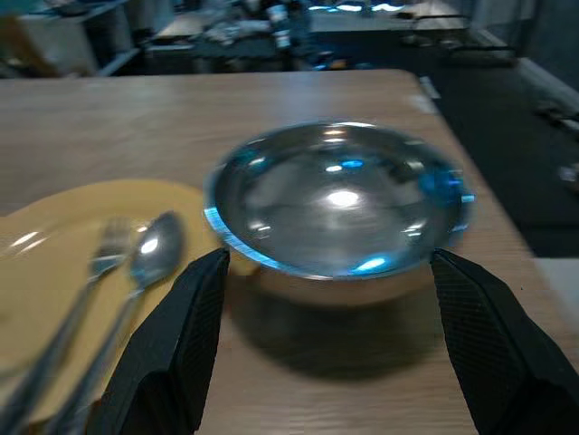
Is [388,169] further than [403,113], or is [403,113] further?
[403,113]

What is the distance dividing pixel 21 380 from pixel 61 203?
0.159m

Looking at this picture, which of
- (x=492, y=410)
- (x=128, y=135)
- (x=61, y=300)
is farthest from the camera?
(x=128, y=135)

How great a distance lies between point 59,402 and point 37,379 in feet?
0.074

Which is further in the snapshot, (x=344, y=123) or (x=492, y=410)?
(x=344, y=123)

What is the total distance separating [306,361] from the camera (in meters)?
0.209

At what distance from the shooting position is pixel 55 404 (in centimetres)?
18.6

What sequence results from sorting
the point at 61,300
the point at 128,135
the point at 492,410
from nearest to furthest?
the point at 492,410, the point at 61,300, the point at 128,135

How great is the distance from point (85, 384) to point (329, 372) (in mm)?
130

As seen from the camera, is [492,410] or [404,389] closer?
[492,410]

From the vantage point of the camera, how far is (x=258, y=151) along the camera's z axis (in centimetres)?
27.0

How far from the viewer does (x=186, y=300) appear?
0.080m

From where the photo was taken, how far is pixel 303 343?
218 millimetres

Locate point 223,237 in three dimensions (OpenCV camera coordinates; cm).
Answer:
(-3.5, 1.3, 19.7)

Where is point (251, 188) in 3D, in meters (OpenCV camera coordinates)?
(-0.027, -0.017, 0.259)

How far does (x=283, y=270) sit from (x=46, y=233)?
0.233 metres

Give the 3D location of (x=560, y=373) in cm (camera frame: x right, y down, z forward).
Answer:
(4.8, 2.8, 6.6)

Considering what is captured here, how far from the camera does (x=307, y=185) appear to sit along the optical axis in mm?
269

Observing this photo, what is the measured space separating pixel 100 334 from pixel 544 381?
22.2 cm

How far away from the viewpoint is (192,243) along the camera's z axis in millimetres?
272

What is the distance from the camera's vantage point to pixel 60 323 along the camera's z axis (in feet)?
0.744

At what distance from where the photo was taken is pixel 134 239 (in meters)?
0.280

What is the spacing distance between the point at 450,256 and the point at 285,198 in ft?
0.548
